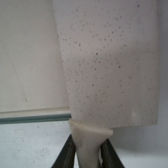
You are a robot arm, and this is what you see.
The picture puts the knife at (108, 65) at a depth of three inches.
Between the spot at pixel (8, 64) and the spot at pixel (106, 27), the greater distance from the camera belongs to the spot at pixel (8, 64).
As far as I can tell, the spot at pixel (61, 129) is four inches from the camera.
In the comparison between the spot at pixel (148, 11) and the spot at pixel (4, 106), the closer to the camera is the spot at pixel (148, 11).
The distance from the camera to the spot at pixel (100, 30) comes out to three inches.
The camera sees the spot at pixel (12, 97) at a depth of four inches.
